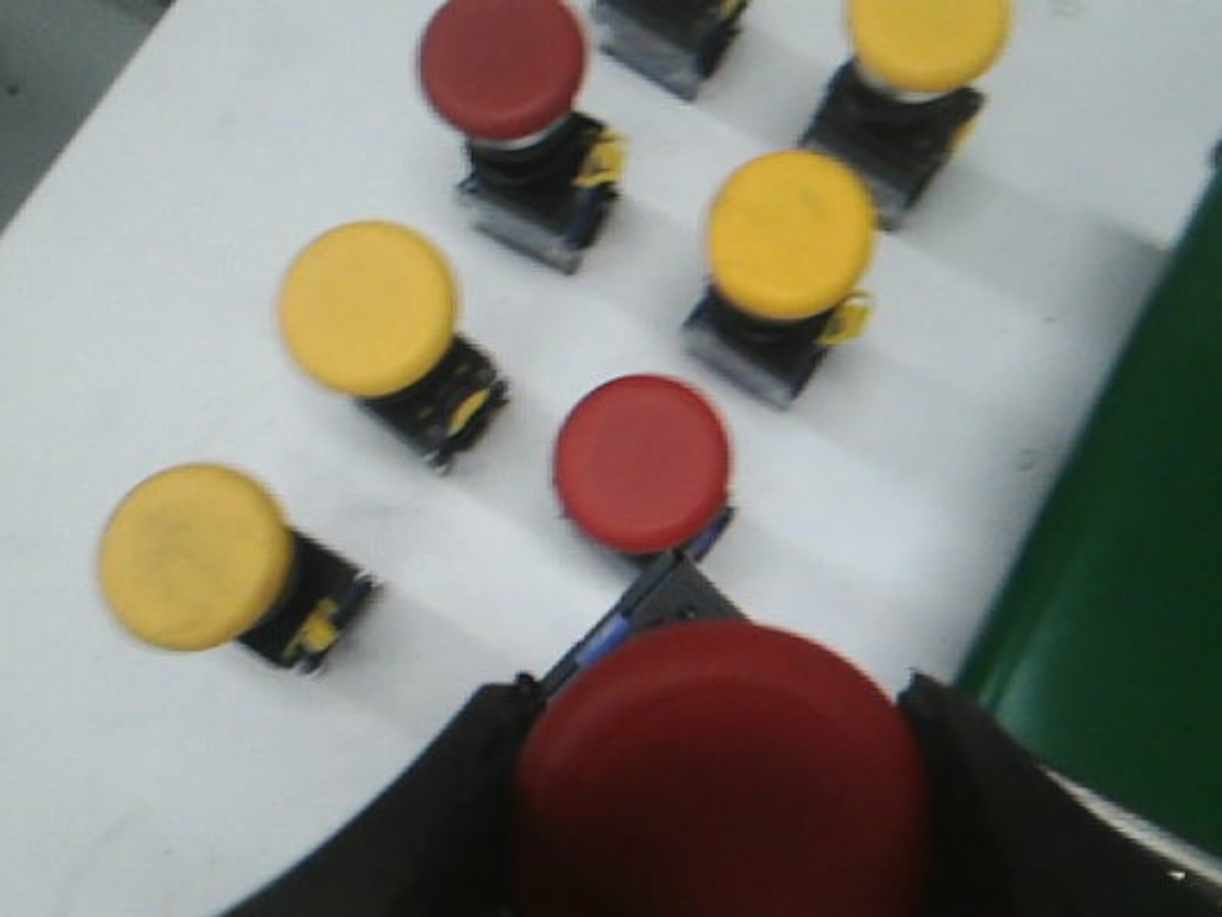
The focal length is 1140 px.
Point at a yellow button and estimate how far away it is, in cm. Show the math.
Position in the image: (195, 543)
Edges: (144, 480), (244, 630)
Apparent size = √((244 − 144)² + (630 − 480)²) = 180 px
Real size ≈ 3.7 cm
Distance = focal length × real size / apparent size = 1140 × 3.7 / 180 = 23.4 cm
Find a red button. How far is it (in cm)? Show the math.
Position in the image: (502, 63)
Edges: (421, 70), (583, 70)
Apparent size = 583 − 421 = 162 px
Real size ≈ 3.6 cm
Distance = focal length × real size / apparent size = 1140 × 3.6 / 162 = 25.3 cm
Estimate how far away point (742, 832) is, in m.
0.098
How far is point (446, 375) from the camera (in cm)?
27.7
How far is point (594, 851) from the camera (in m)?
0.097
